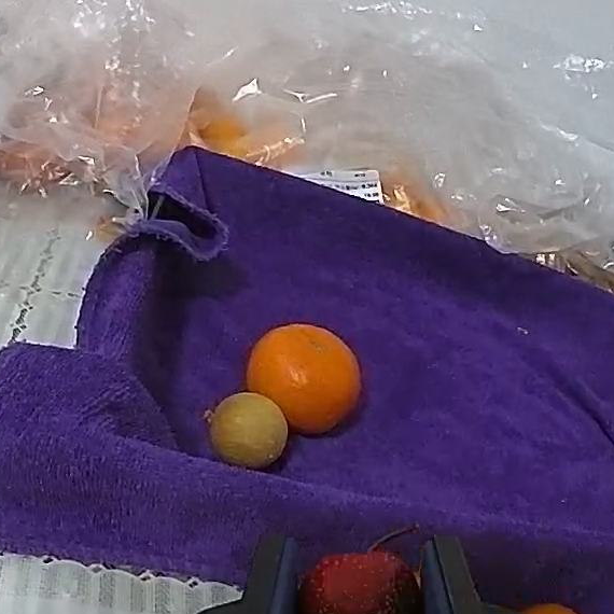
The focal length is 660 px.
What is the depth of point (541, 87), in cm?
37.9
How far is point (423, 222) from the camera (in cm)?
34.6
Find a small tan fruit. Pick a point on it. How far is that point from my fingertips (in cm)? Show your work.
Where the fingertips would meet: at (359, 558), depth ≈ 13.1 cm
Small tan fruit: at (250, 433), depth ≈ 20.0 cm
Ahead = object depth - fingertip depth = 20.0 - 13.1 = 6.9 cm
Right of the fingertips ≈ -3.4 cm
Down from the fingertips ≈ -2.0 cm
Distance = √(ahead² + right² + down²) = √(6.9² + (-3.4)² + (-2.0)²) = 7.9 cm
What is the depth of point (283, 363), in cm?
22.1
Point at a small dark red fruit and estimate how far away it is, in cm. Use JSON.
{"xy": [358, 603], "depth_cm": 10.6}
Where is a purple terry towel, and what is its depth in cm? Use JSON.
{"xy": [507, 379], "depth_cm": 32.1}
